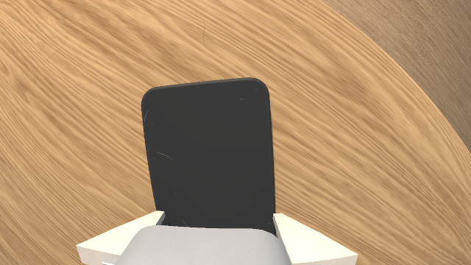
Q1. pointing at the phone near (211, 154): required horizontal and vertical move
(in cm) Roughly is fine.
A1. left: 0, up: 4

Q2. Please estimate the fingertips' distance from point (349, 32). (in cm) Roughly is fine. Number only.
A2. 14

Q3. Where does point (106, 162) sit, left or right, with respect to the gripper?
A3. left

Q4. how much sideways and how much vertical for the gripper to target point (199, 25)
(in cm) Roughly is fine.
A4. left: 1, up: 11

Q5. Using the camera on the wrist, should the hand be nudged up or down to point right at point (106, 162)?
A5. up

